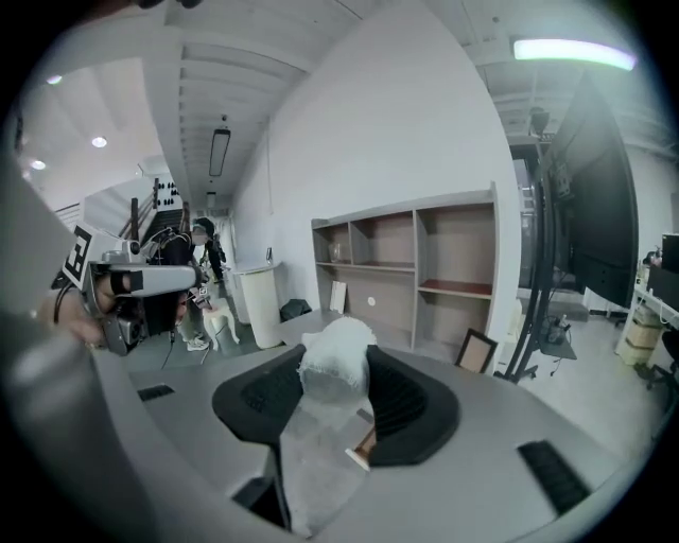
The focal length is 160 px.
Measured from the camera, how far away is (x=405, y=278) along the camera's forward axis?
0.721 metres

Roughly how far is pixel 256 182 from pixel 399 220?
233.0 centimetres

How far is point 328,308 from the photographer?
1102 mm

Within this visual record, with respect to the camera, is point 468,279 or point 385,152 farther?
point 385,152

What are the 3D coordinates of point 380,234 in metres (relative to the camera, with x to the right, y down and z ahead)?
(0.199, -0.161, 0.786)

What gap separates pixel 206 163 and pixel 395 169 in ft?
11.070

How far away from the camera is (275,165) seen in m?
1.545

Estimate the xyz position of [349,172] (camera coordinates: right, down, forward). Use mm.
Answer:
(51, -550, 854)

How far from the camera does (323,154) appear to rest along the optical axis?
98.1 cm

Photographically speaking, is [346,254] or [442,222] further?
[346,254]

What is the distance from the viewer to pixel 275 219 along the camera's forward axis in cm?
172.2

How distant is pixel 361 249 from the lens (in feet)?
2.646

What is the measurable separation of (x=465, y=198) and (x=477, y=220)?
89mm

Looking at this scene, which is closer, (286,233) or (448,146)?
(448,146)

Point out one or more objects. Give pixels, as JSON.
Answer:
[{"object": "wad", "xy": [335, 360]}]

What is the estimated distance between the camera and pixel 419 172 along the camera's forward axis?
581 mm

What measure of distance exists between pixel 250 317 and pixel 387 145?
1621 millimetres

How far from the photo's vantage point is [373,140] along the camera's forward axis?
0.694 m
